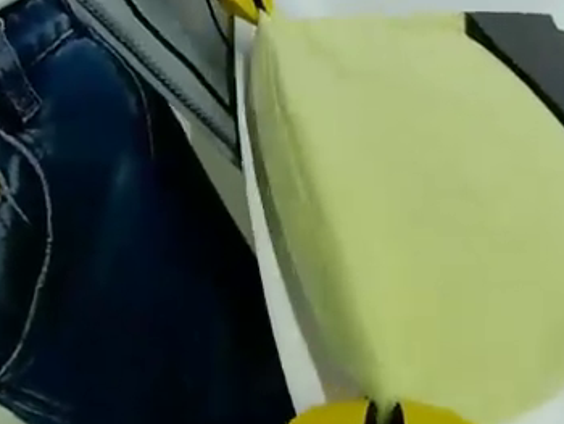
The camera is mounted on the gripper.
The nearer to the camera, of the point at (236, 126) and the point at (103, 287), is the point at (103, 287).
The depth of the point at (186, 71) is 0.240 metres.
distance from the pale yellow garment located at (440, 199) to the point at (231, 142) is roughly 0.157 metres
Straight-line distance, the point at (161, 112) to the point at (103, 287): 0.126 metres.
The z-distance from the camera to the pale yellow garment located at (440, 199) is 0.169 metres.
In the real scene, the point at (186, 71) and the point at (236, 126) are separated by 0.060 metres, point to point.
A straight line from the point at (501, 126) to the point at (550, 115) would be 0.055 metres long.
